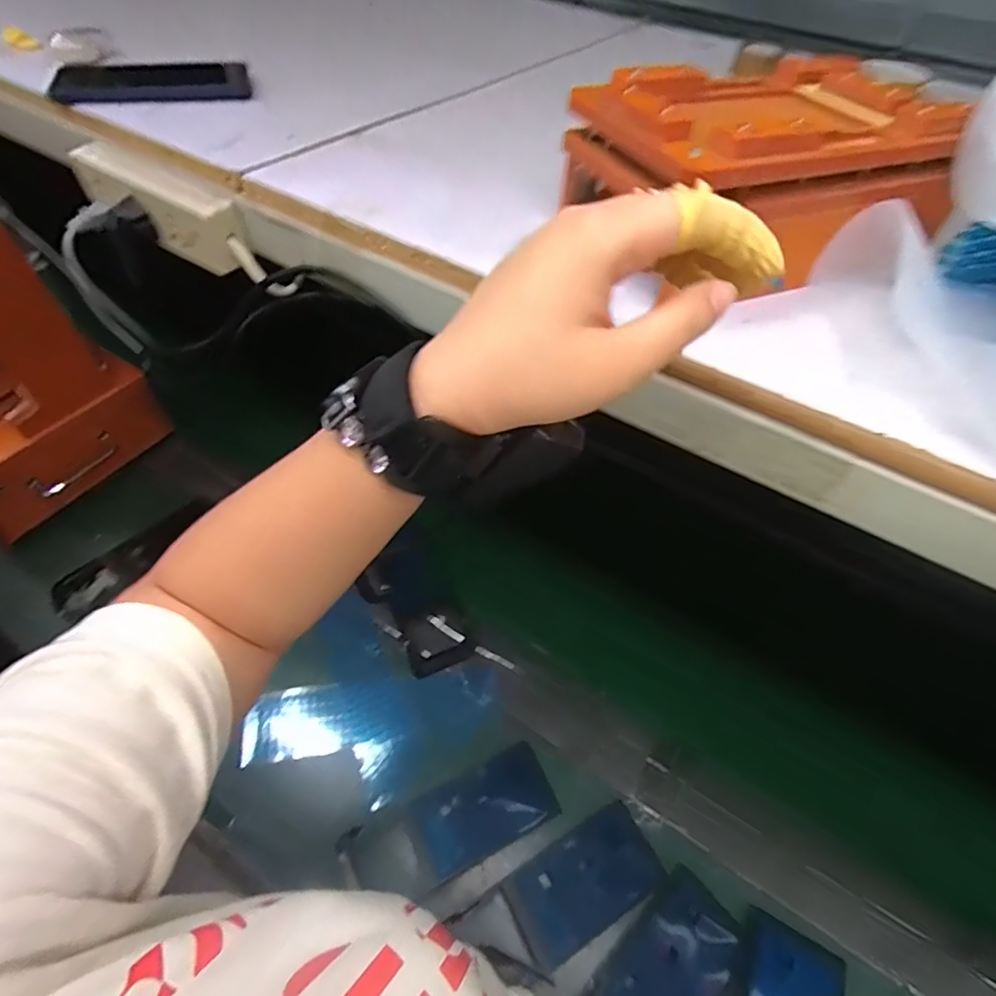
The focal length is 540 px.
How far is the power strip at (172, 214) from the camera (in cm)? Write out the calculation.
Edge pixels: (68, 159), (247, 249)
Physical size ≈ 16.2 cm
Size in pixels = √((247 - 68)² + (249 - 159)²) = 200 px
Distance = focal length × physical size / size in pixels = 540 × 16.2 / 200 = 43.7 cm
